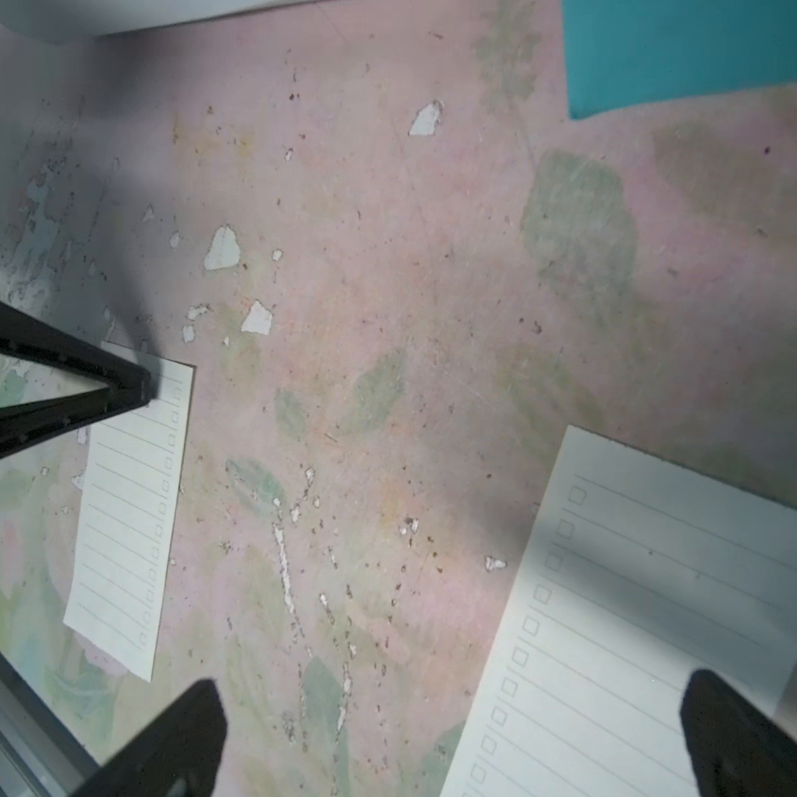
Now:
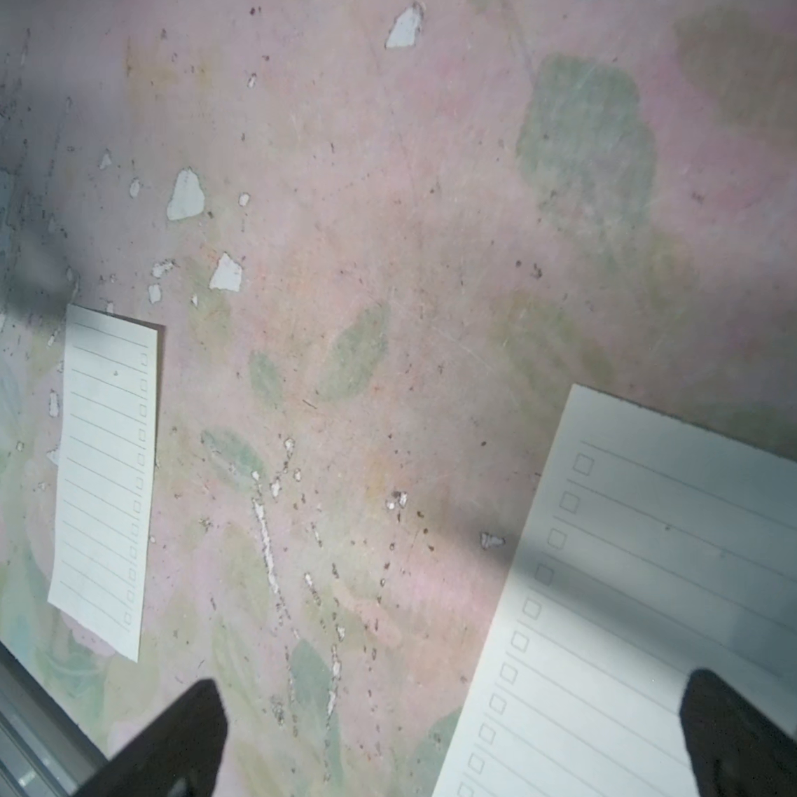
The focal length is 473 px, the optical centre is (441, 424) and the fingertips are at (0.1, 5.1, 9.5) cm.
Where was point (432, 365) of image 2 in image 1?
[444, 406]
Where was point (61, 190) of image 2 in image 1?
[103, 238]
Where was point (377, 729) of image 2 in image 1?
[384, 743]
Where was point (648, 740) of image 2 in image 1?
[636, 747]
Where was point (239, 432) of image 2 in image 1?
[262, 462]
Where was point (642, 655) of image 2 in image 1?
[630, 668]
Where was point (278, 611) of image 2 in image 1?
[293, 630]
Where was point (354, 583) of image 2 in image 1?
[366, 603]
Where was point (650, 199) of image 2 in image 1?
[633, 271]
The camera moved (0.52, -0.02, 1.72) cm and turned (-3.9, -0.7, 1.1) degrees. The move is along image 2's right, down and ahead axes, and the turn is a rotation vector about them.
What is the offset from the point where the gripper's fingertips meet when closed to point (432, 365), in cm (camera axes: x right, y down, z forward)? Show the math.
In image 1: (444, 406)
Lens distortion: small
Corrected for the turn = (444, 406) rotated by (3.9, 0.7, -1.1) degrees = (449, 374)
Parallax in x = 449 - 432 = 17 px
Pixels from centre = 449 - 441 = 8 px
Depth = (focal length · move right - pixels from centre · move ahead) / parallax = (473 · 0.52 - 8 · 1.72) / 17 = (245.96 - 13.76) / 17 = 232.2 / 17 = 13.7 cm
Right of the camera = (x - centre x) · depth / focal length = (432 - 441) · 13.7 / 473 = -0.3 cm
Down from the camera = (y - centre y) · depth / focal length = (365 - 424) · 13.7 / 473 = -1.7 cm
Offset = (right, down, depth) - fingertips = (-0.3, -1.7, 13.7) - (0.1, 5.1, 9.5) = (-0.4, -6.8, 4.2) cm
Between the fingers? no
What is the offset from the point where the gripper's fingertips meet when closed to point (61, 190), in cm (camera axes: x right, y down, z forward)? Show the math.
In image 1: (103, 238)
Lens distortion: small
Corrected for the turn = (103, 238) rotated by (3.9, 0.7, -1.1) degrees = (98, 208)
Parallax in x = 98 - 61 = 37 px
Pixels from centre = 98 - 441 = -343 px
Depth = (focal length · move right - pixels from centre · move ahead) / parallax = (473 · 0.52 - (-343) · 1.72) / 37 = (245.96 - (-589.96)) / 37 = 835.92 / 37 = 22.6 cm
Right of the camera ≈ -18.3 cm
Down from the camera ≈ -10.5 cm
Offset = (right, down, depth) - fingertips = (-18.3, -10.5, 22.6) - (0.1, 5.1, 9.5) = (-18.4, -15.6, 13.1) cm
Between the fingers? no
